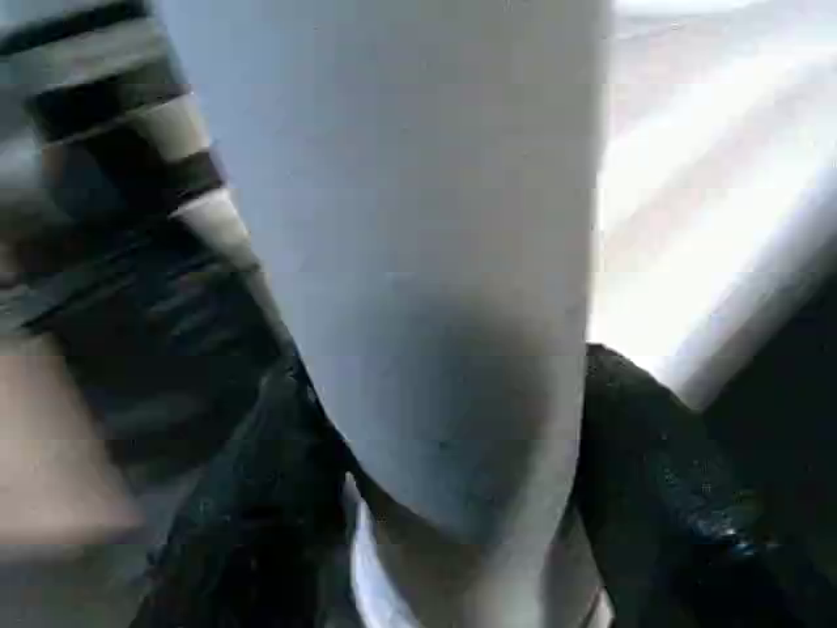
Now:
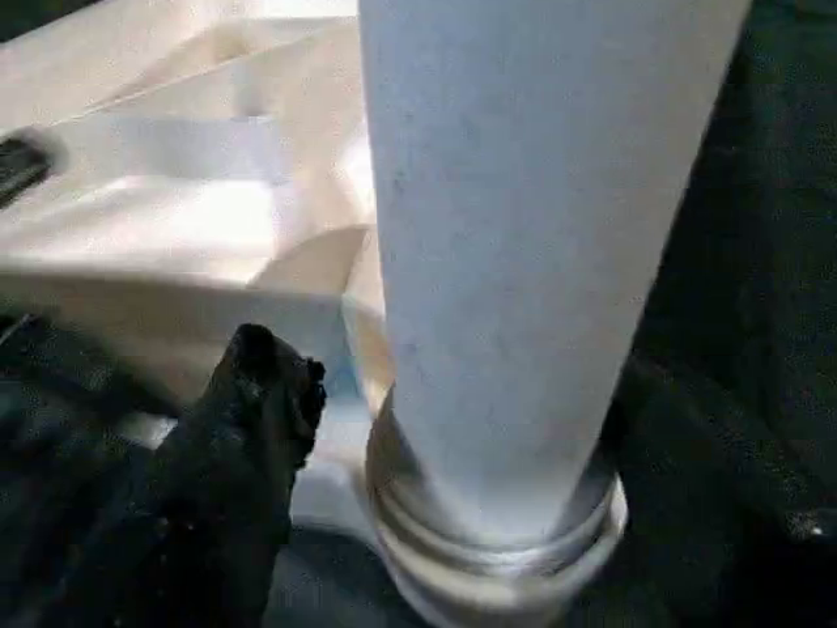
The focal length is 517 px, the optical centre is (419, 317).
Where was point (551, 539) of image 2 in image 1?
out of view
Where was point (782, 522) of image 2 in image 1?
on the gripper
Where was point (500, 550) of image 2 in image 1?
out of view
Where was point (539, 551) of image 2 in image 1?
out of view
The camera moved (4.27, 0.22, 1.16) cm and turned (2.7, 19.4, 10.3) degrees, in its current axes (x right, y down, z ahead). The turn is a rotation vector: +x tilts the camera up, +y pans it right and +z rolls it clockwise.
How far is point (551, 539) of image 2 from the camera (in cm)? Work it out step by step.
Match in image 1: out of view, so can't triangulate
Estimated depth: about 9.6 cm
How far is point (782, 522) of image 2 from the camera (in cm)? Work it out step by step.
Match in image 1: it moves with the camera, so can't triangulate
Estimated depth: about 6.0 cm
